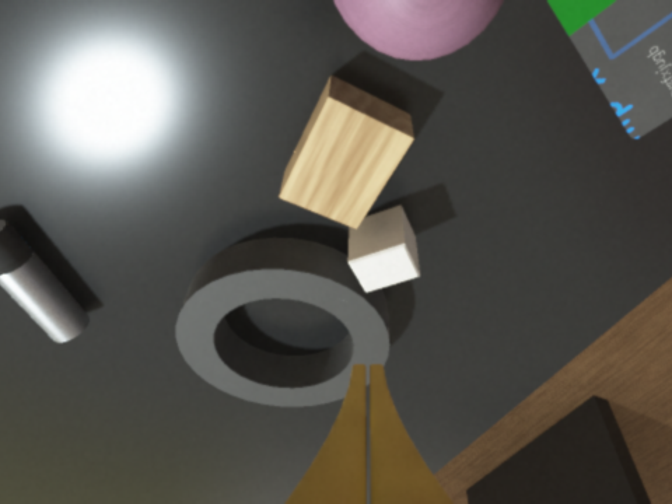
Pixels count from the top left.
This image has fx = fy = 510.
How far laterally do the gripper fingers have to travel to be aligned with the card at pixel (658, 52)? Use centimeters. 11.5 centimeters right, more or less.
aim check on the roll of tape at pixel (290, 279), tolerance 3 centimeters No
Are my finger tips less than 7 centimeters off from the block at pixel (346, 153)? No
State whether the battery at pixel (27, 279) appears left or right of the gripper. It's left for the battery at pixel (27, 279).
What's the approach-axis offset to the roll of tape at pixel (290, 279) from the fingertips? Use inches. About 4.5 inches, forward only.
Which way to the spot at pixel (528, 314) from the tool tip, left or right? It's right for the spot at pixel (528, 314).
